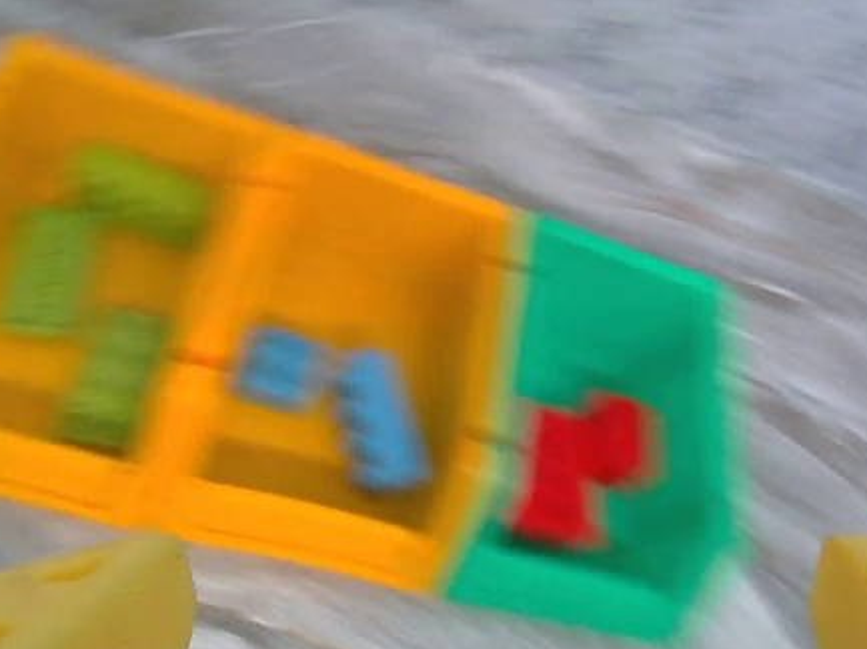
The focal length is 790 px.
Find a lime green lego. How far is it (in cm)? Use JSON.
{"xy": [55, 249], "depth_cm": 35.5}
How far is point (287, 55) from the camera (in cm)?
49.0
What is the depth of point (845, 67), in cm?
55.1
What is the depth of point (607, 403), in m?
0.414
